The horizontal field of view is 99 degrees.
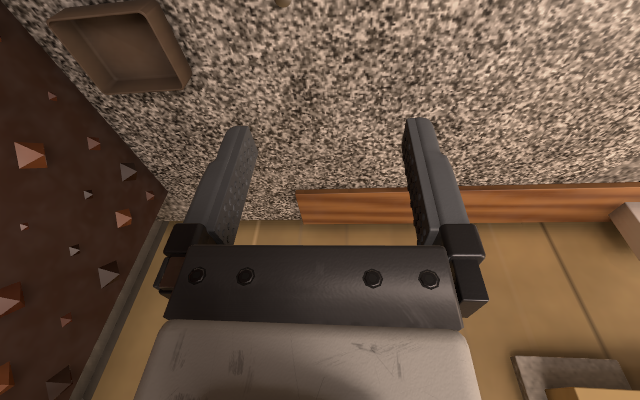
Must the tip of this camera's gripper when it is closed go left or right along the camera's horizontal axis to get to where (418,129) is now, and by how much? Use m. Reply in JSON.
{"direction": "right", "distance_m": 0.036}

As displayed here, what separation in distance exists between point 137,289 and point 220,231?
3.120ft

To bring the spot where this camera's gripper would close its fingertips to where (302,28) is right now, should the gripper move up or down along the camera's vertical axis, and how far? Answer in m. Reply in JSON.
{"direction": "up", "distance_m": 0.192}

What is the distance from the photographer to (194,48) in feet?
1.258

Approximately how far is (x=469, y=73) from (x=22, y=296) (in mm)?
677

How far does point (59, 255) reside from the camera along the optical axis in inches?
16.22

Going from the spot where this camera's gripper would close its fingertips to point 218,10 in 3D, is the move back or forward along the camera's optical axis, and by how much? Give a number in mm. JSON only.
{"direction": "forward", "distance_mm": 217}

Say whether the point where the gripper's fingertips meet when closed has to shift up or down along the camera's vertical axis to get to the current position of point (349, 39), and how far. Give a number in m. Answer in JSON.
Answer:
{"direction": "up", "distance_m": 0.183}

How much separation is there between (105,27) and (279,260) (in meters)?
0.468

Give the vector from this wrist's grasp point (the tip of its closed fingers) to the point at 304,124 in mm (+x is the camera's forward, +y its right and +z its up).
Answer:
(352, -30, 102)

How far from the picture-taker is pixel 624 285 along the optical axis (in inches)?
22.73

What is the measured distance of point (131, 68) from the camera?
1.338ft

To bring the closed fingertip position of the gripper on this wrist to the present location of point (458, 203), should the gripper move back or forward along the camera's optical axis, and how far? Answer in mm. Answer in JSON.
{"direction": "back", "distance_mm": 39}

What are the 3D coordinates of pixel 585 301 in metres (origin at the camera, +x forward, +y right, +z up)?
(0.567, 0.547, -0.209)

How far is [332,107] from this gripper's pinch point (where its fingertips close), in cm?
34.4

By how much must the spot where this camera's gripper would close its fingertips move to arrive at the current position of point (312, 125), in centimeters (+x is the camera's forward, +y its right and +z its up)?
(35.3, -1.6, 10.1)

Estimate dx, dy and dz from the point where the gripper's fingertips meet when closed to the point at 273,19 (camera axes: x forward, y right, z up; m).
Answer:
(0.222, -0.062, 0.200)

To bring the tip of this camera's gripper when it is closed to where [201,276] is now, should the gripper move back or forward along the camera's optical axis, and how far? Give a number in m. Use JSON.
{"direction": "back", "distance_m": 0.057}

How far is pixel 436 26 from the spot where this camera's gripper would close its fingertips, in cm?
32.3

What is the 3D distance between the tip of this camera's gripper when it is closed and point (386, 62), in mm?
319
